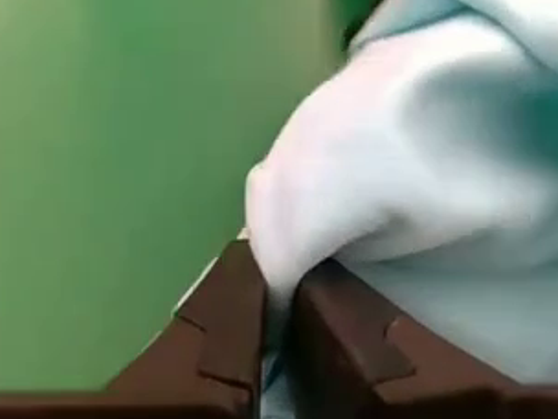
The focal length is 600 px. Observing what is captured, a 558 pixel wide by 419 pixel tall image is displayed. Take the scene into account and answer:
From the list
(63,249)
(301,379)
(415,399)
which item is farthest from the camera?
(63,249)

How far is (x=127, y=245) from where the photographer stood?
8.35 inches

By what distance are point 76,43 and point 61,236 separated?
0.326 feet

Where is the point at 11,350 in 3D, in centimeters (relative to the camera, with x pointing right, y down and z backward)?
(-8.8, 4.7, -18.9)

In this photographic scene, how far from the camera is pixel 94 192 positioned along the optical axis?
221mm

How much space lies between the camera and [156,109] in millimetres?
244

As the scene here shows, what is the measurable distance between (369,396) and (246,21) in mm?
238

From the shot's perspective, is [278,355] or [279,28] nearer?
[278,355]

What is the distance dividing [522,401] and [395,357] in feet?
0.088

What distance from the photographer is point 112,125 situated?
0.237 meters

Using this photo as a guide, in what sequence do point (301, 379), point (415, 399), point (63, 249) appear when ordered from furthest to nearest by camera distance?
point (63, 249) > point (301, 379) > point (415, 399)

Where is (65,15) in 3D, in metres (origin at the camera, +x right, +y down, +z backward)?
(-0.102, -0.092, -0.267)

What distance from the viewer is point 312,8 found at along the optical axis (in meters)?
0.283

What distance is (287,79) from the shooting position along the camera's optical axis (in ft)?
0.850

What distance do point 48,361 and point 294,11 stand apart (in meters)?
0.189

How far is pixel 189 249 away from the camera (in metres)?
0.214

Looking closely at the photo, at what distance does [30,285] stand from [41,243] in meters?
0.016

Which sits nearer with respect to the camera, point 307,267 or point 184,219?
point 307,267

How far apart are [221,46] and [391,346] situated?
219 millimetres

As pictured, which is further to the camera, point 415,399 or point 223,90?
point 223,90

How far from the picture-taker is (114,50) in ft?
0.848

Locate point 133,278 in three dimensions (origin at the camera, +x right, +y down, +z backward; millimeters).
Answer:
(-52, 24, -206)

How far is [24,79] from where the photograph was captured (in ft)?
0.805
